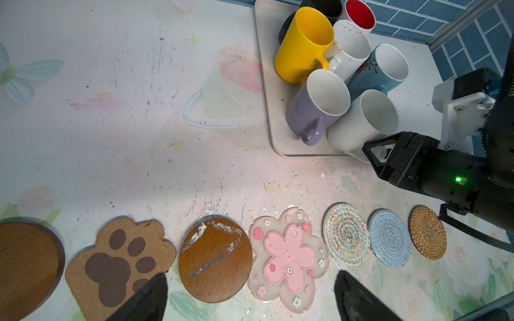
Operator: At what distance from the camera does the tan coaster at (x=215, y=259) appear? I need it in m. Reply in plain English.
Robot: The tan coaster at (x=215, y=259) sits about 0.270m away.
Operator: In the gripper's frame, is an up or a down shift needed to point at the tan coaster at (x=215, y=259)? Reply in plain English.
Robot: Go down.
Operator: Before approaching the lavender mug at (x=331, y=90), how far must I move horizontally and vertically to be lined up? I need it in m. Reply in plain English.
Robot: 0.155m to the right and 0.067m up.
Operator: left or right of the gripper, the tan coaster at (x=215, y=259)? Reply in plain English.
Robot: I'm going with left.
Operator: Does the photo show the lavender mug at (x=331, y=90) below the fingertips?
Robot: No.
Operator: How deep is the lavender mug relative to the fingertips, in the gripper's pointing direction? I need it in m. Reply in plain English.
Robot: About 0.302m, forward only.
